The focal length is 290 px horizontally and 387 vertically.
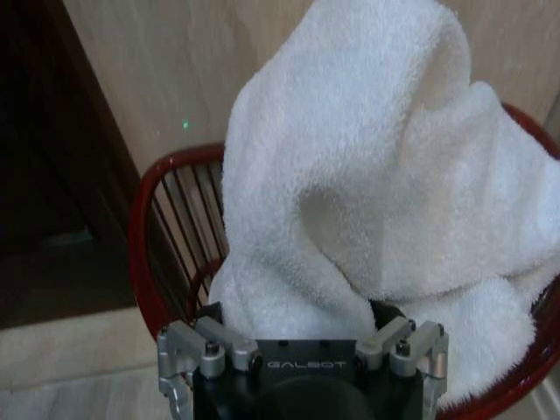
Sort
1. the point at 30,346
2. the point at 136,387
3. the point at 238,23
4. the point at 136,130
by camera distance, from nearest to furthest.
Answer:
the point at 238,23 < the point at 136,130 < the point at 136,387 < the point at 30,346

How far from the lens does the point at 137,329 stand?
758mm

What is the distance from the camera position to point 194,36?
297mm

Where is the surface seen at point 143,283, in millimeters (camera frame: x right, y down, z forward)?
(-113, 43, 231)

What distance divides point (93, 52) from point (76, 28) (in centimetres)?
2.0

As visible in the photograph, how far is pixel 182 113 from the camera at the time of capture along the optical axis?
0.339 meters

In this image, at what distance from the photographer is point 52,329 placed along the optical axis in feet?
2.640

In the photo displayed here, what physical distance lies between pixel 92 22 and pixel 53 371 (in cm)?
77.2

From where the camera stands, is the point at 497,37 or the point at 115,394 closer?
the point at 497,37

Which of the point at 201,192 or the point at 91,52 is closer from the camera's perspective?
the point at 91,52

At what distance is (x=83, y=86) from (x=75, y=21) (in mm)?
50

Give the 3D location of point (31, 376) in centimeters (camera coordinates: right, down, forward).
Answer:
(-66.7, 32.7, 75.3)

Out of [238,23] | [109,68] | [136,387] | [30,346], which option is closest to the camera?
[238,23]

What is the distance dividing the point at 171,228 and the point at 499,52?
41.6 centimetres

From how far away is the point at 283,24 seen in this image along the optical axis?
0.930 feet

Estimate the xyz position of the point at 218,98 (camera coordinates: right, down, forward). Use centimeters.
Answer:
(-7.4, -9.8, 32.7)

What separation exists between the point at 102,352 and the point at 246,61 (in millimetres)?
747

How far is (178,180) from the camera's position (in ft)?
1.207

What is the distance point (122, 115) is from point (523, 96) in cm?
47.6

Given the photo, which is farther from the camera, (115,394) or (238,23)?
(115,394)

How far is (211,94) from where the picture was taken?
1.066 ft

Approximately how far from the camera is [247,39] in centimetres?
29.5

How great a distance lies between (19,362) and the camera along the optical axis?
30.54 inches
